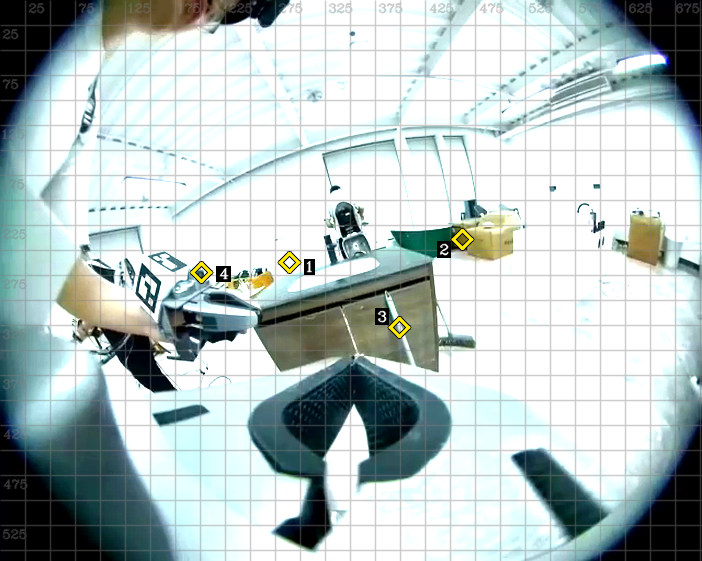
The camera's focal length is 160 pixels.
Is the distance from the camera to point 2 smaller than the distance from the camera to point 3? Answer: No.
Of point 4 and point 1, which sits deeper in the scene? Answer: Point 1.
